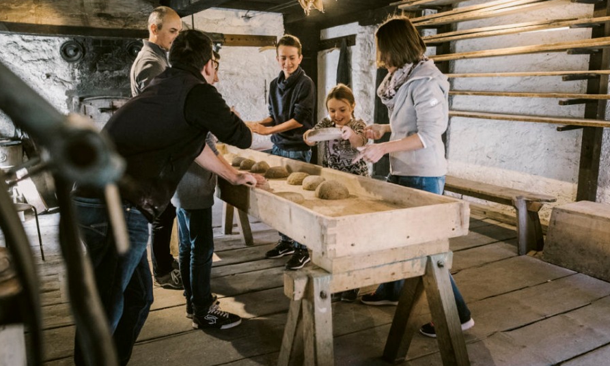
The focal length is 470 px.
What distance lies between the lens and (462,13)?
4.95m

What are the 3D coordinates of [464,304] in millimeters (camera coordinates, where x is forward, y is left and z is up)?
(2697, -913, -696)

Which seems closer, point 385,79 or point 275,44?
point 385,79

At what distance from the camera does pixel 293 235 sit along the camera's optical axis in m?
2.16

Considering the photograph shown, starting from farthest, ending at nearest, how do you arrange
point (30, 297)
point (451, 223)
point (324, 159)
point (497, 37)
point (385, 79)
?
point (497, 37) → point (324, 159) → point (385, 79) → point (451, 223) → point (30, 297)

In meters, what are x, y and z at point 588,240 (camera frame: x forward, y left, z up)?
(3.68, -2.22, -0.45)

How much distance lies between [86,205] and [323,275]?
1.00 meters

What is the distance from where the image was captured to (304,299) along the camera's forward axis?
1.98 m

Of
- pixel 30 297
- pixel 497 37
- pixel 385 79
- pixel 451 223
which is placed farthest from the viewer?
pixel 497 37

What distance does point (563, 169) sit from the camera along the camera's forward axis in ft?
15.4

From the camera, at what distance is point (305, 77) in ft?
12.8

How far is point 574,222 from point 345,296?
202cm

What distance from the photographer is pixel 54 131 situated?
0.38 metres

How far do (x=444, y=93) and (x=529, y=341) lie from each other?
1491mm

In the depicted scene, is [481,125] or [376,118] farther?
[376,118]

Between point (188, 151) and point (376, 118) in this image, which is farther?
point (376, 118)

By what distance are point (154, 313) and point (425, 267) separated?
1861 mm

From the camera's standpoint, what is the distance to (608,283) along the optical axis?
11.5 ft

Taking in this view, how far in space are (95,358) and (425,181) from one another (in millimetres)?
2409

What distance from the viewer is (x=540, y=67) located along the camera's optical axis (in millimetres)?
4803

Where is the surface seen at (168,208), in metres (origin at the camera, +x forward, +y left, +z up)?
(3.46, 1.01, -0.19)

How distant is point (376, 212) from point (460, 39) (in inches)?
159

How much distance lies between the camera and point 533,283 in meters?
3.52
